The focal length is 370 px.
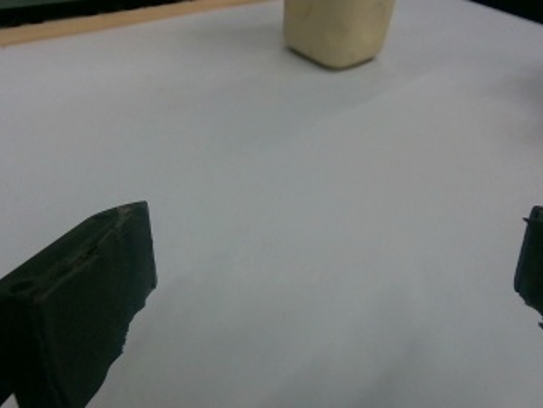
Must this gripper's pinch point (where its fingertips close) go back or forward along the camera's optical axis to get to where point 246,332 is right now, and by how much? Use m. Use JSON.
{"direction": "forward", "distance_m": 0.042}

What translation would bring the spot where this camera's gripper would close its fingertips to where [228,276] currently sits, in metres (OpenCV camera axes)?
(-0.038, 0.026, 0.061)

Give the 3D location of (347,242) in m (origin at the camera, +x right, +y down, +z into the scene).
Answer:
(0.040, 0.020, 0.192)

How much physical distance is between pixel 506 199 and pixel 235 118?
0.192 metres

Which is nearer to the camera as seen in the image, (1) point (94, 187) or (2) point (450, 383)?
(2) point (450, 383)

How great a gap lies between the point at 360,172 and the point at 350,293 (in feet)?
0.302

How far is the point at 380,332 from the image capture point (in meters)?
0.157

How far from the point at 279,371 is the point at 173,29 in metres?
0.355

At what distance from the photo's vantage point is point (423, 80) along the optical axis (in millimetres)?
339

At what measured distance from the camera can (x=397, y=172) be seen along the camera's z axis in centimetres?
23.7

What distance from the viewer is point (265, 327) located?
0.513 feet

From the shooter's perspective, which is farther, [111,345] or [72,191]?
[72,191]

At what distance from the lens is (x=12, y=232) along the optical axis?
18.6 cm

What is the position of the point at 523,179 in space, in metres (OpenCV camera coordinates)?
(0.174, -0.017, 0.240)

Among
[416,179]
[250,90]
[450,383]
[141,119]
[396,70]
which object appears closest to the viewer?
[450,383]

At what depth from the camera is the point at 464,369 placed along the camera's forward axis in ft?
0.479

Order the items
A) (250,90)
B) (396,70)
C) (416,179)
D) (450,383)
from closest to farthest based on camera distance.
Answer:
(450,383) → (416,179) → (250,90) → (396,70)

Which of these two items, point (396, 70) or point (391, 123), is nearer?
point (391, 123)

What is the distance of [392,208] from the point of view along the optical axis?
213mm

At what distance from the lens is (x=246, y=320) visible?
0.158 metres

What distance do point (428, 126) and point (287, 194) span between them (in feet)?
0.469

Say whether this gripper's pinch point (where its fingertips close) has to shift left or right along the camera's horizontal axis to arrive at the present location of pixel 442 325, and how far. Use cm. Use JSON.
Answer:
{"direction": "right", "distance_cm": 5.8}

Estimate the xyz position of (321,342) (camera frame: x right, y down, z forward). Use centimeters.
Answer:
(2.1, 5.8, 15.2)

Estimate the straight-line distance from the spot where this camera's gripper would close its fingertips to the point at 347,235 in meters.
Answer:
0.087

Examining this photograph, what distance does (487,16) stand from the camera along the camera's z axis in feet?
1.658

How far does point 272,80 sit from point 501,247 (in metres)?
0.219

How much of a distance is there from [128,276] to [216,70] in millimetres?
276
